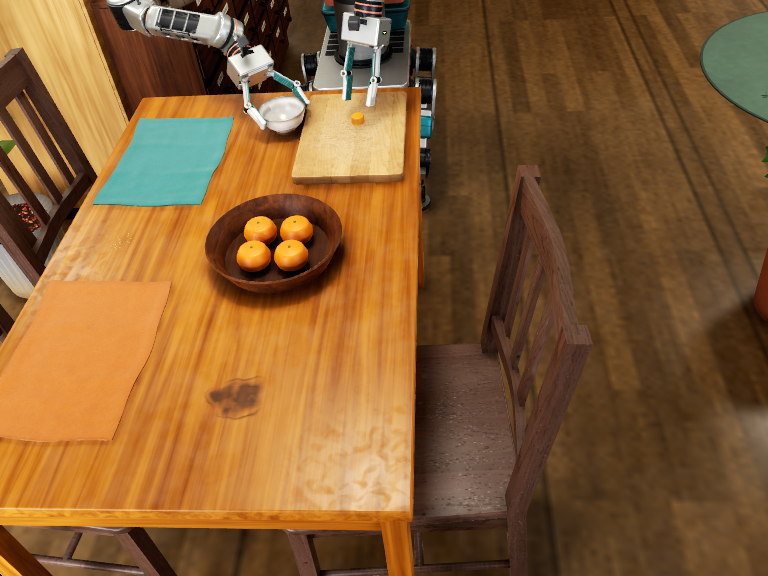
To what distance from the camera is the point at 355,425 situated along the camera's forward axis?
1080 millimetres

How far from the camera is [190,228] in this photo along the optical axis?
57.38 inches

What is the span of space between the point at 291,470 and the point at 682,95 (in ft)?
8.834

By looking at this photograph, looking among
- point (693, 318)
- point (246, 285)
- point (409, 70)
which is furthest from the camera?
point (409, 70)

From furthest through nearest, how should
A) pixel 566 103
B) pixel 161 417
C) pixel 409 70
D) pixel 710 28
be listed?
pixel 710 28 > pixel 566 103 > pixel 409 70 > pixel 161 417

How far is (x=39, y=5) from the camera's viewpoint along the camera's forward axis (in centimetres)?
204.5

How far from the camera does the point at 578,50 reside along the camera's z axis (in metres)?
3.361

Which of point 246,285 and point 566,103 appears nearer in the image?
point 246,285

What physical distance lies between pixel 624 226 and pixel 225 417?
69.91 inches

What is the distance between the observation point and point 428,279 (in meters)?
2.310

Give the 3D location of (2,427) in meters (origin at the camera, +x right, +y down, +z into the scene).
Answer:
(-0.623, 0.228, 1.121)

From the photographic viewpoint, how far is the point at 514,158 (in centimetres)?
276.4

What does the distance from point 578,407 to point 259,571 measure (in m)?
0.947

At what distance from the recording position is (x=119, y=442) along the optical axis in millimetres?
1088

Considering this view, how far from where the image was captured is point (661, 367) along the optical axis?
1987 mm

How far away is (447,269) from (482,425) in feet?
3.388

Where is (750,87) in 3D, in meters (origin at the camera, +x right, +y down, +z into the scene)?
(1.605, -0.878, 3.004)

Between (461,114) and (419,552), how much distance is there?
6.820 ft

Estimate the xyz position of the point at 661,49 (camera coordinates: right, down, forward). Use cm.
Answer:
(133.9, -115.1, 331.0)

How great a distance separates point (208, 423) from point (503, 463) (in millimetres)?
557

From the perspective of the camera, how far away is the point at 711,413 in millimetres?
1868

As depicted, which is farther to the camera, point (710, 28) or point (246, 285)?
point (710, 28)

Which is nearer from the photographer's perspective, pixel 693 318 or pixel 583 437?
pixel 583 437
